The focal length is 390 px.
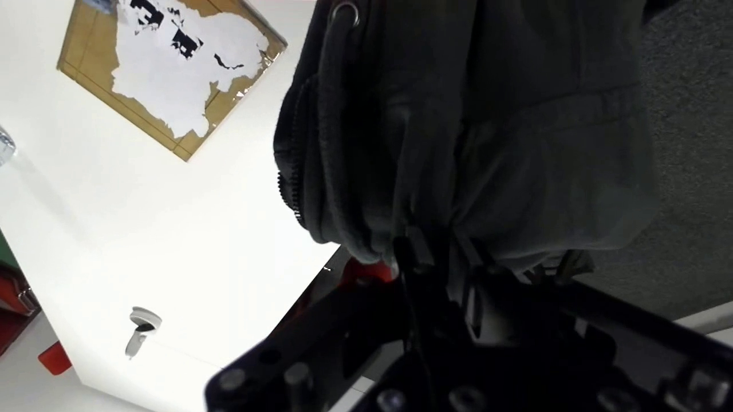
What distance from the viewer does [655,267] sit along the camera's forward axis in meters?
1.574

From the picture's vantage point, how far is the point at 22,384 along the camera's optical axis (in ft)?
7.497

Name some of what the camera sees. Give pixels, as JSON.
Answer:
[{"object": "hoodie", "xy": [515, 131]}]

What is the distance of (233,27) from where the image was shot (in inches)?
17.47

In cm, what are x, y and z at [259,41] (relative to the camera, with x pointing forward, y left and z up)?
(45.0, 11.6, 18.9)

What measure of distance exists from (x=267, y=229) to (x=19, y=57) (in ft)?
1.434

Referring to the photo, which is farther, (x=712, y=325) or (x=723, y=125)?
(x=712, y=325)

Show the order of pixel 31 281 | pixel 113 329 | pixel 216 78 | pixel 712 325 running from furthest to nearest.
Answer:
pixel 712 325 → pixel 113 329 → pixel 31 281 → pixel 216 78

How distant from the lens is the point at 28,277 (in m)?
1.243

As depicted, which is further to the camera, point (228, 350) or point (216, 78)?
point (228, 350)

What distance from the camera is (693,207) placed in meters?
1.334

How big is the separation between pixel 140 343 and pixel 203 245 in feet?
1.985

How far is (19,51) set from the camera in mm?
551

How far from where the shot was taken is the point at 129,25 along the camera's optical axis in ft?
1.560

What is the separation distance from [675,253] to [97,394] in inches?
124.61

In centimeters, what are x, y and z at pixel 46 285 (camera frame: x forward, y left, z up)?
(125.2, 100.2, -25.5)

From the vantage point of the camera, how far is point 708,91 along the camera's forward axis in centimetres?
106.2

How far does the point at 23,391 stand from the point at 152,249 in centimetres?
225.7
